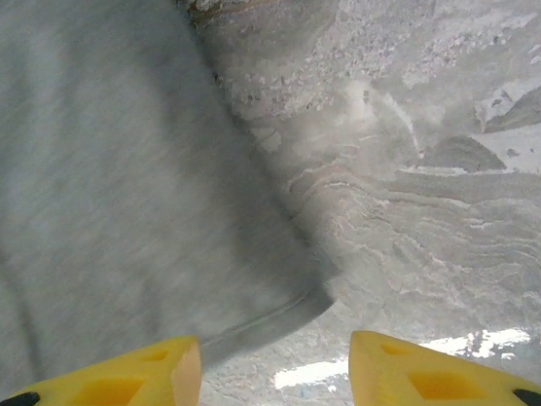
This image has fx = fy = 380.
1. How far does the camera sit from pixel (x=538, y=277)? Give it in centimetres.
Somewhere near 14.6 centimetres.
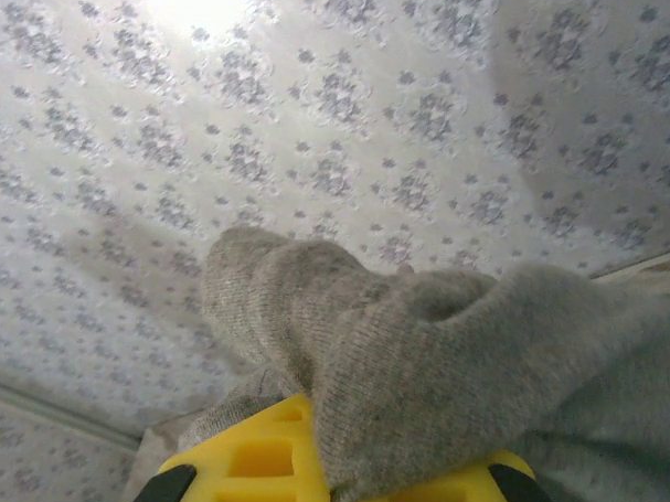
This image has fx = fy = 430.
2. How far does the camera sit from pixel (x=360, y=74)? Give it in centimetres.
Somewhere near 36.9 centimetres.
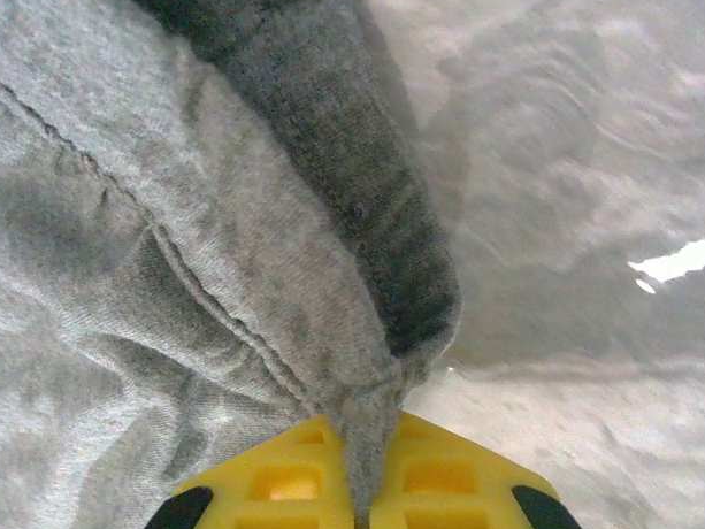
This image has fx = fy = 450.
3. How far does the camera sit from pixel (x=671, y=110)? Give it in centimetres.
Somewhere near 7.8 centimetres.
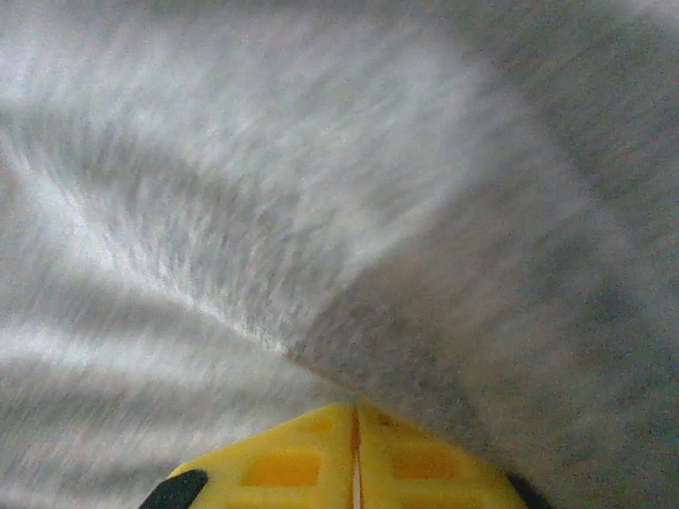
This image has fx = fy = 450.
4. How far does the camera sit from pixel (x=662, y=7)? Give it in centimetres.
Somewhere near 6.9 centimetres.
